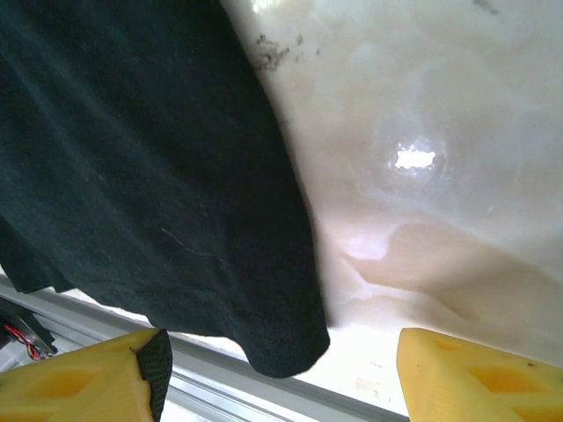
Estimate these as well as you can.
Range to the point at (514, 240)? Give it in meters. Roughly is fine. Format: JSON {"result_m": 0.07}
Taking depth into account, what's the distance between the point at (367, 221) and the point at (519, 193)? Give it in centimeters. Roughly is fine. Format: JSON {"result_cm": 3}
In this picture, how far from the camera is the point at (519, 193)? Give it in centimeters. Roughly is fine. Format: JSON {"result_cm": 6}
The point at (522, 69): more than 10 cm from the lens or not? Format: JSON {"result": false}
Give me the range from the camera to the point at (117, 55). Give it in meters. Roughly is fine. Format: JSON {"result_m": 0.08}
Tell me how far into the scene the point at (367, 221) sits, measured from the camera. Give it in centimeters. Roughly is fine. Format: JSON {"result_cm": 8}
